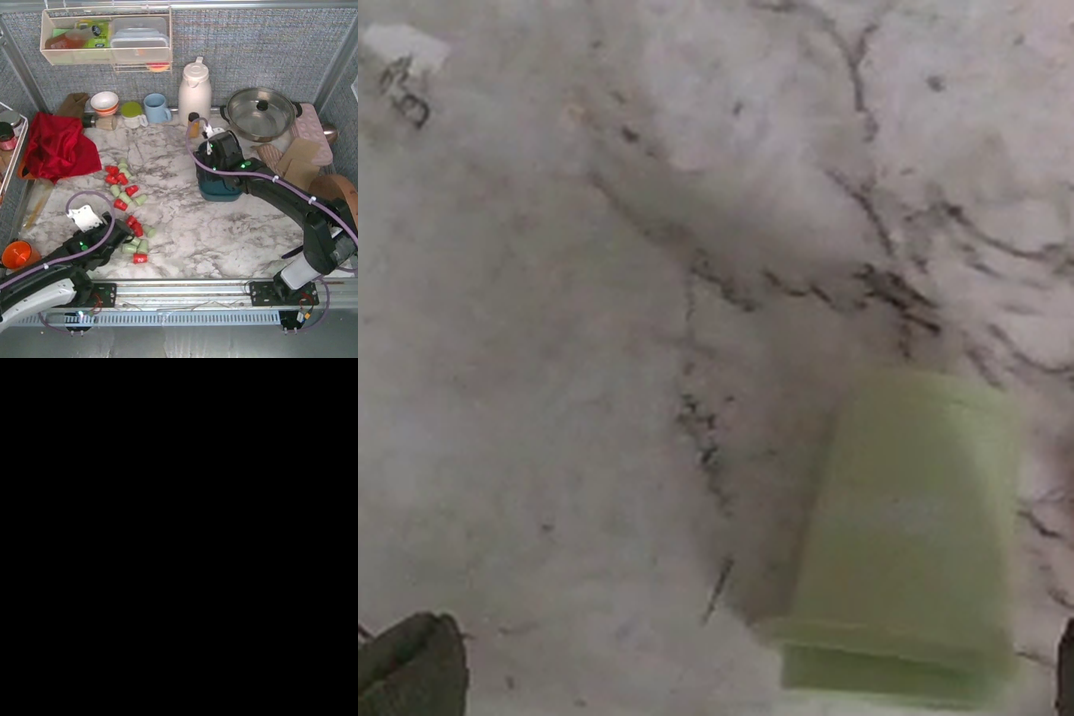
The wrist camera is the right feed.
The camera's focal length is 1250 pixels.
- width (the green capsule seen at x=907, y=539): 2.9 cm
